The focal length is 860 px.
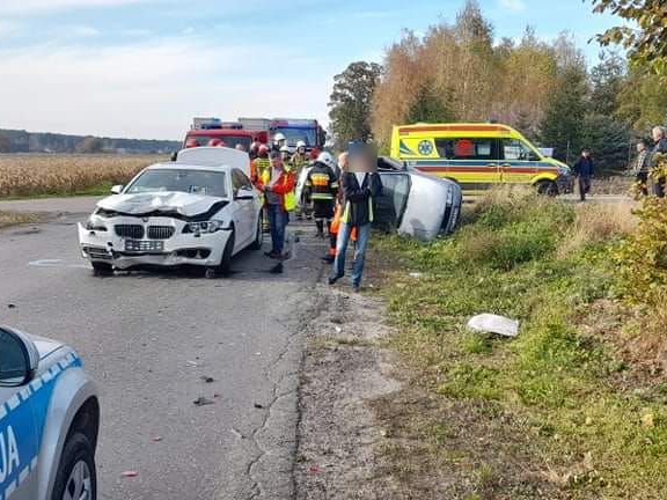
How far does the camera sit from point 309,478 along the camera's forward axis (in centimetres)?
455

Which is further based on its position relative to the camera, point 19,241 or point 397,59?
point 397,59

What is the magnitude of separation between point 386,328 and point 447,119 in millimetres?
35818

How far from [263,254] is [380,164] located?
4.96 metres

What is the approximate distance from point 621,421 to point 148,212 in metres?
6.95

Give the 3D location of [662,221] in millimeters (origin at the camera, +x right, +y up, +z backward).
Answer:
(2479, 214, -6353)

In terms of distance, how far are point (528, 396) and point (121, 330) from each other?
3947 millimetres

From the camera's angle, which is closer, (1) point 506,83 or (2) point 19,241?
(2) point 19,241

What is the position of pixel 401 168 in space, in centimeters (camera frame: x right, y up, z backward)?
(144, 173, -1814)

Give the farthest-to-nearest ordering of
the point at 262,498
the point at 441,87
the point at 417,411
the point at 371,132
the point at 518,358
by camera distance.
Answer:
the point at 371,132 > the point at 441,87 > the point at 518,358 > the point at 417,411 > the point at 262,498

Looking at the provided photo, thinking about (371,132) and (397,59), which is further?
(371,132)

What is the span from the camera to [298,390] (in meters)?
6.15

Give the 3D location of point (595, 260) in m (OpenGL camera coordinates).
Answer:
(3.11, -0.13, -10.04)

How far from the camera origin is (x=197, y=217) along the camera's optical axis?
10.6 metres

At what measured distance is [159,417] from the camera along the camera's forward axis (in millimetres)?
5511

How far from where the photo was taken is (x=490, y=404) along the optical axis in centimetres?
566

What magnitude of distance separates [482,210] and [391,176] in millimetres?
1918

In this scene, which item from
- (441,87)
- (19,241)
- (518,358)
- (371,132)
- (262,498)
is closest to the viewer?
(262,498)

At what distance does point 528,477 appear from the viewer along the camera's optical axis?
14.5 feet

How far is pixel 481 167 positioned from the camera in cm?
2466

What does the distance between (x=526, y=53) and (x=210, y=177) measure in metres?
41.8

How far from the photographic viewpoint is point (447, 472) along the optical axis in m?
4.55

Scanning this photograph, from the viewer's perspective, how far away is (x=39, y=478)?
2868mm
